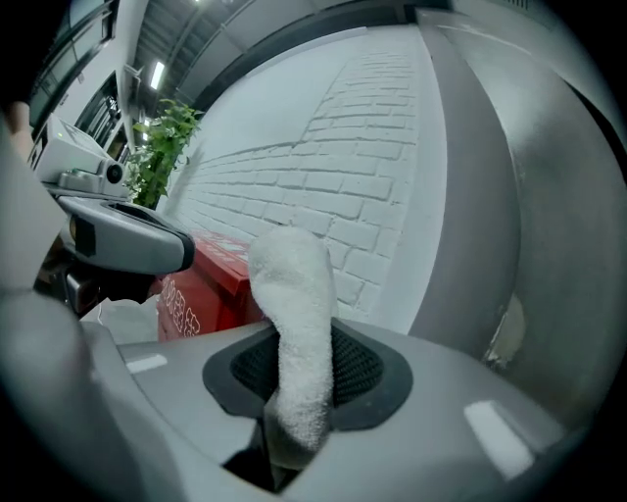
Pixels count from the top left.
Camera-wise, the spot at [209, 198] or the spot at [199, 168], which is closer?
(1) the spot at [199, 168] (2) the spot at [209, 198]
(2) the spot at [209, 198]
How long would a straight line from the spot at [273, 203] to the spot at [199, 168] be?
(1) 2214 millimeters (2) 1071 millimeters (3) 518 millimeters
(2) 1071 millimeters
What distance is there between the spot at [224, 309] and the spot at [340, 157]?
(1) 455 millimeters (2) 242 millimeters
(1) 455 millimeters
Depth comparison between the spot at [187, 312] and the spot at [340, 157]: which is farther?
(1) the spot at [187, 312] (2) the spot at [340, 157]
(2) the spot at [340, 157]
